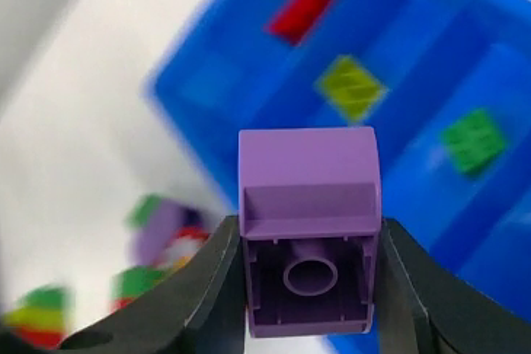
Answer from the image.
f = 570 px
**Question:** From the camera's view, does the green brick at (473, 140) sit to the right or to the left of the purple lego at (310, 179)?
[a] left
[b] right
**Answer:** b

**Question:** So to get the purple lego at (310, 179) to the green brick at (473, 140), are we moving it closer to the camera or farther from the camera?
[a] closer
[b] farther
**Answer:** b

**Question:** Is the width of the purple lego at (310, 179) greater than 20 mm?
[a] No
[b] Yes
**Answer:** b

